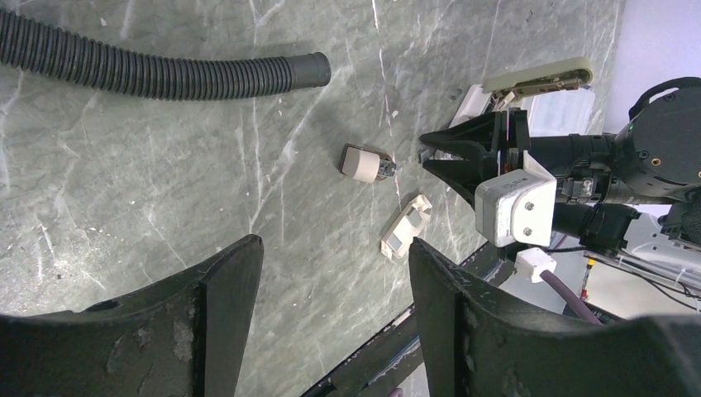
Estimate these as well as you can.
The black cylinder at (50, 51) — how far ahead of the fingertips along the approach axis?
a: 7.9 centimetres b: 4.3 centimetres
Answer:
a: 7.9 centimetres
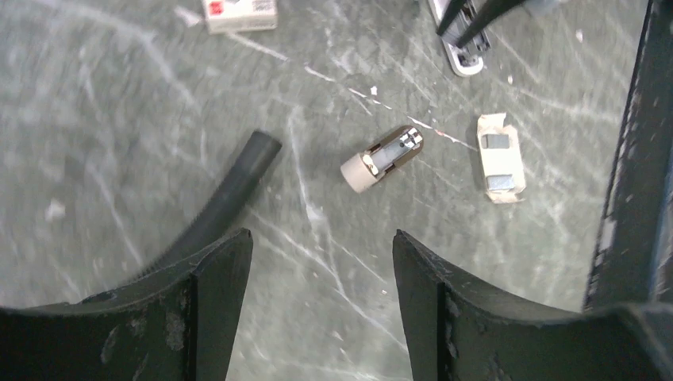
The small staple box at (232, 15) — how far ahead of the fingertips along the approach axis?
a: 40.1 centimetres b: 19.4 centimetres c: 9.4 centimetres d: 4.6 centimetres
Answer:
b: 19.4 centimetres
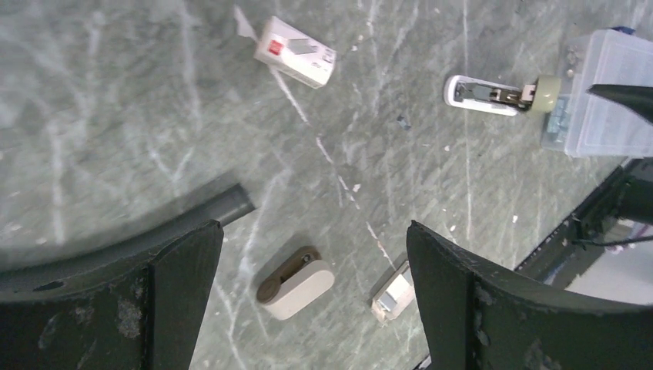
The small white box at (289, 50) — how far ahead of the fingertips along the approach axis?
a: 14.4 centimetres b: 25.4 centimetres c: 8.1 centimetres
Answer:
a: 14.4 centimetres
